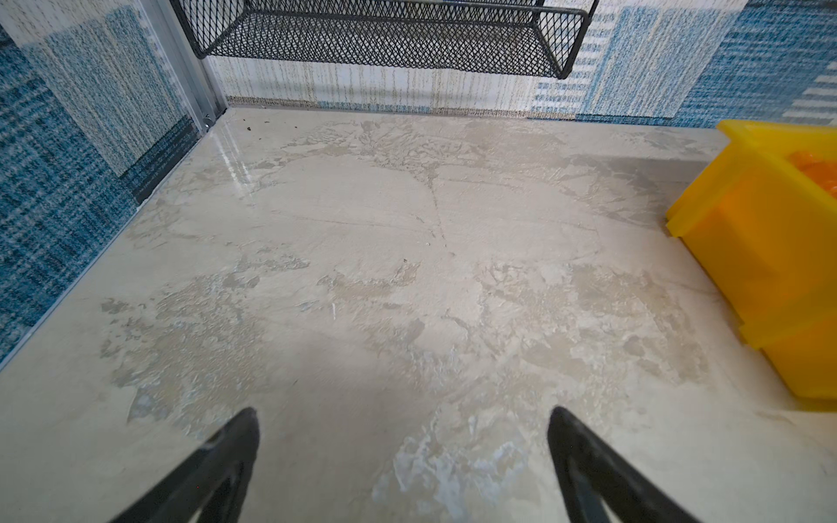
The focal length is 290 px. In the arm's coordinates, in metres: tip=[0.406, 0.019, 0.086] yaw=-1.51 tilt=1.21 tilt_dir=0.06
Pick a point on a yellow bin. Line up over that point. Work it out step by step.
Yellow bin: pixel (745, 225)
Spot straight below the gripper: (396, 463)
Offset right in the picture ≈ 0.231 m
Offset up in the picture ≈ 0.116 m
Picture right, in the arm's axes = (cos(yaw), sin(yaw)) = (cos(-1.51), sin(-1.51)) = (0.061, -0.998)
Picture up, in the arm's axes = (-sin(yaw), cos(yaw)) = (0.998, 0.061)
Move = offset right · picture right + offset up · picture up = 0.231 · (0.061, -0.998) + 0.116 · (0.998, 0.061) = (0.130, -0.223) m
New position = tip + move = (0.406, 0.019) + (0.130, -0.223) = (0.536, -0.204) m
Length of the move = √(0.130² + (-0.223)²) = 0.258 m
Lined up already (within 0.02 m)? 0.258 ≥ 0.02, so no
